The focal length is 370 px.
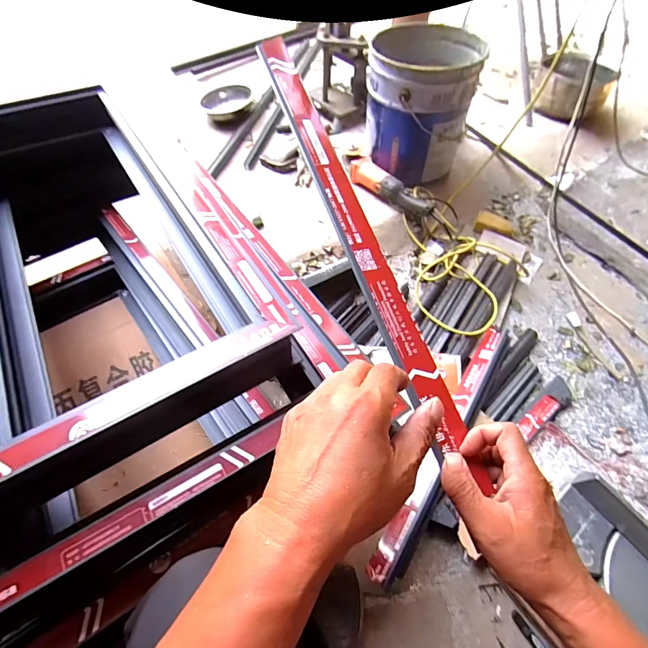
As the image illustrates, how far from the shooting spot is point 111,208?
802mm

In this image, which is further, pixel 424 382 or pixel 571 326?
pixel 571 326

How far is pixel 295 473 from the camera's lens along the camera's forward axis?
23.3 centimetres

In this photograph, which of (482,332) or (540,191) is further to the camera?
(540,191)

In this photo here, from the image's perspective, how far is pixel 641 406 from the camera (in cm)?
86.6

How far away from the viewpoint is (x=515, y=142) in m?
1.352

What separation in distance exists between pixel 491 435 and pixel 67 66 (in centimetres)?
199.2

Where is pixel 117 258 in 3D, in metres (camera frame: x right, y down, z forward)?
(-0.438, -0.139, 0.784)

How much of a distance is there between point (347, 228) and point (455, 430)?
9.29 inches

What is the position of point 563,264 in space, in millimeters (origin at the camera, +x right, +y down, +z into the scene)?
(685, -170, 1057)

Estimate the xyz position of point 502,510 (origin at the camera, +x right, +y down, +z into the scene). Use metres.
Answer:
(0.141, 0.147, 0.292)

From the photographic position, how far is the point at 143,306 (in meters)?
0.761

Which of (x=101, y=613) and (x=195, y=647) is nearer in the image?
(x=195, y=647)

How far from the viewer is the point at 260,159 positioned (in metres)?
1.159

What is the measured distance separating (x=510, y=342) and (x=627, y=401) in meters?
0.294

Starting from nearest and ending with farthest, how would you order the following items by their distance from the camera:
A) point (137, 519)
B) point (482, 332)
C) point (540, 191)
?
point (137, 519) → point (482, 332) → point (540, 191)

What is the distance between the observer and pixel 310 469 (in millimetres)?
231

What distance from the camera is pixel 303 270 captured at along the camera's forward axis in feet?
2.965

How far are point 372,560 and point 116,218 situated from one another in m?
0.836

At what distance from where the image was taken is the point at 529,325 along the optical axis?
3.135 feet

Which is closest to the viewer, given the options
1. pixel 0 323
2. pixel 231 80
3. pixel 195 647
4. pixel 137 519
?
pixel 195 647

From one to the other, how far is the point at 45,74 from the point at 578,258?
2028 millimetres

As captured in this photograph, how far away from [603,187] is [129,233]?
1.439 metres
